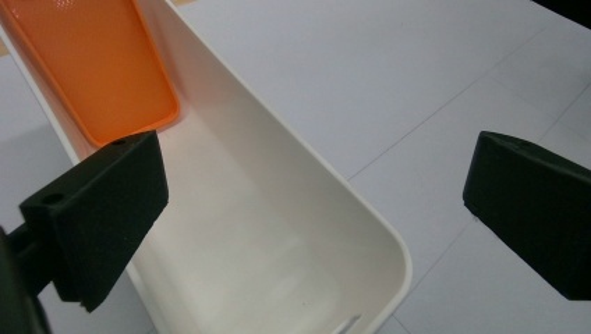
is the spot at (x=213, y=235) further away than 0.4 metres from cam
no
If I'm looking through this camera, how far away is the orange phone case at (x=98, y=70)? Tell me briefly.
Somewhere near 0.221 metres.
Please tell me the depth of the spot at (x=516, y=150) as seen from the camera. Tell me briefly.
Estimated at 0.073 metres.
Depth of the white bin at (x=335, y=209) minus depth of the spot at (x=538, y=219)? Tell me briefly.
0.094 metres more distance.
The white bin at (x=335, y=209) to the spot at (x=538, y=219), how far? Tell me briefly.
About 0.101 metres apart.
Need to know if the spot at (x=35, y=34) is further from the camera than the spot at (x=420, y=114).
no
I wonder if the spot at (x=300, y=117) is further away from the camera than the spot at (x=269, y=317).
yes
